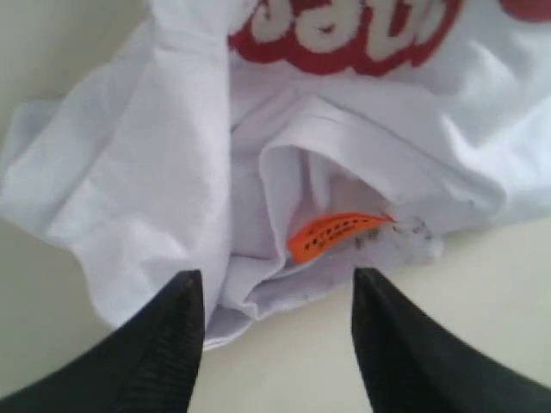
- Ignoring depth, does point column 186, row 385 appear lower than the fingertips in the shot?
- Yes.
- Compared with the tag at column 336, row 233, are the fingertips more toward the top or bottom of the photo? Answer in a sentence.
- The fingertips are closer to the bottom edge than the tag at column 336, row 233.
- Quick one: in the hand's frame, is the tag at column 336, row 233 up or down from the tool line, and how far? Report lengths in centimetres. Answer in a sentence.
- The gripper's vertical error to the tag at column 336, row 233, expressed in its own frame, is 2.9 centimetres down.
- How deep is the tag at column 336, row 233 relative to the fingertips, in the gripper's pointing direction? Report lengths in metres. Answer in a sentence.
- Moving straight along its axis, the tool tip reaches the level of the tag at column 336, row 233 after 0.099 metres.
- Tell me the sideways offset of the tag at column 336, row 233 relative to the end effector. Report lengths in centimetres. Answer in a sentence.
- The left-right offset of the tag at column 336, row 233 with respect to the end effector is 3.1 centimetres to the right.
